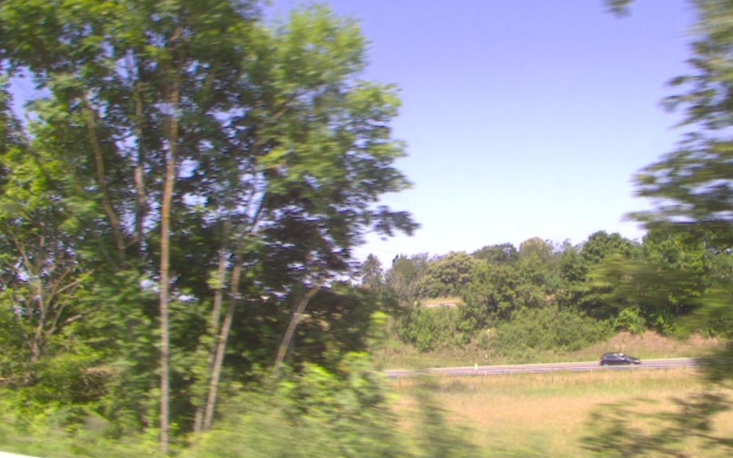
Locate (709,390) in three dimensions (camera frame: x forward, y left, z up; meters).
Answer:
(9.96, -4.99, -2.24)

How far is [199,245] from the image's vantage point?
1461cm

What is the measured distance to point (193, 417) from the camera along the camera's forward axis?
14005 millimetres

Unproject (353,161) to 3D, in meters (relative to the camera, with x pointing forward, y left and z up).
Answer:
(15.85, 0.22, 1.35)

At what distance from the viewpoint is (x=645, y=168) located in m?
9.01

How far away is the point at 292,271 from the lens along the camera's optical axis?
15.1 meters

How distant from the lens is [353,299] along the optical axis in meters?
15.9

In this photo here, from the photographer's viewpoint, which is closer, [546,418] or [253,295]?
[253,295]

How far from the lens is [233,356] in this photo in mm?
14953

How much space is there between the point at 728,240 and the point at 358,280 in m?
9.51

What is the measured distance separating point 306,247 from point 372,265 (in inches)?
78.4

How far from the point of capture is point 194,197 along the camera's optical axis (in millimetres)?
17677

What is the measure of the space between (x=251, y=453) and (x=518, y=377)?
64421 mm

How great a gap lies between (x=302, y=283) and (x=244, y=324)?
1649mm

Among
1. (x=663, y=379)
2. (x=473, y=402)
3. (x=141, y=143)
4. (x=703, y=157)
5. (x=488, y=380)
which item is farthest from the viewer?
(x=488, y=380)

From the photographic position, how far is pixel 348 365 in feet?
44.7

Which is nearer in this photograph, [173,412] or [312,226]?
[173,412]

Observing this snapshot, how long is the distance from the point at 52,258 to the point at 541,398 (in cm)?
4324

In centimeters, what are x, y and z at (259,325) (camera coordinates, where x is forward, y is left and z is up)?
(1542, 218, -193)

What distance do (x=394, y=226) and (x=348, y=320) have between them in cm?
221

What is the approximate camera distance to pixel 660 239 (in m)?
9.70

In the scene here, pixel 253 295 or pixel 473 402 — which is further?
pixel 473 402

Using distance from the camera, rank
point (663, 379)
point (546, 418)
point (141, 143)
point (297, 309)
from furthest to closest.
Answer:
point (663, 379), point (546, 418), point (141, 143), point (297, 309)
